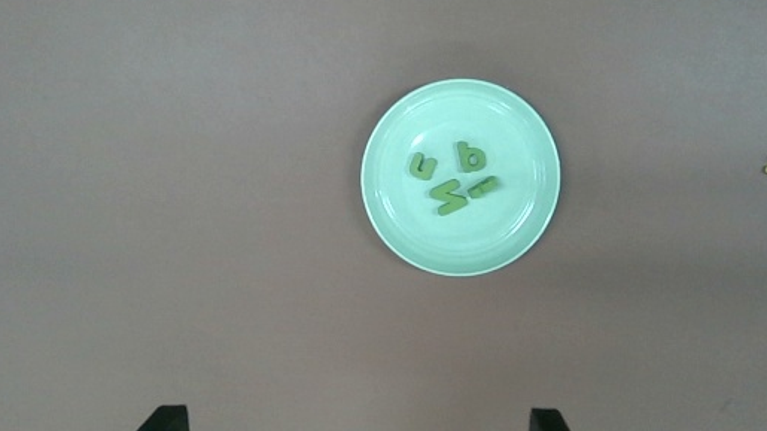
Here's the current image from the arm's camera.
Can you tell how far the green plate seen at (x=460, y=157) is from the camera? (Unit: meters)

0.598 meters.

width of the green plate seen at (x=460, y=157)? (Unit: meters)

0.200 meters.

